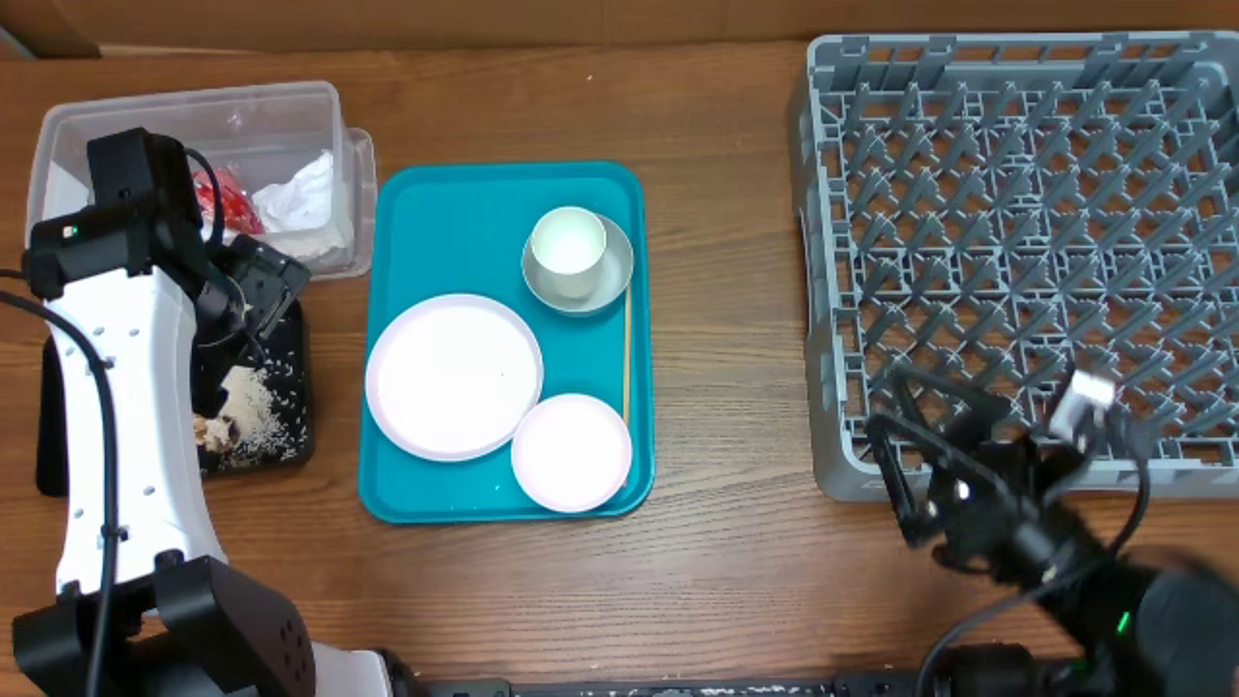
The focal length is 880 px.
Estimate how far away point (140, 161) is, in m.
0.566
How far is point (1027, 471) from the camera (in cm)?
50.9
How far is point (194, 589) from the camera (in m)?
0.396
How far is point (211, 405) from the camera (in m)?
0.685
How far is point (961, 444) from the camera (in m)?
0.593
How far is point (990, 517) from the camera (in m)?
0.514
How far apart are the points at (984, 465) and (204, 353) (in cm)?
54.8
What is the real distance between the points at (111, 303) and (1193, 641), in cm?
58.2
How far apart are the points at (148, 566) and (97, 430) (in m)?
0.080
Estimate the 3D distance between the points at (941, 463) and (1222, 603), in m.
0.146
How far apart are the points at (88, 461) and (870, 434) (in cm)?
41.3
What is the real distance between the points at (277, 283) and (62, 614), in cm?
33.6
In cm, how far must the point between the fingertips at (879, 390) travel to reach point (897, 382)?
4.8
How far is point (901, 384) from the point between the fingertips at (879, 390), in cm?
4.9
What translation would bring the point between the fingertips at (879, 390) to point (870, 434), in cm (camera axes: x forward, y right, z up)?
-4.3, -1.8, -2.4
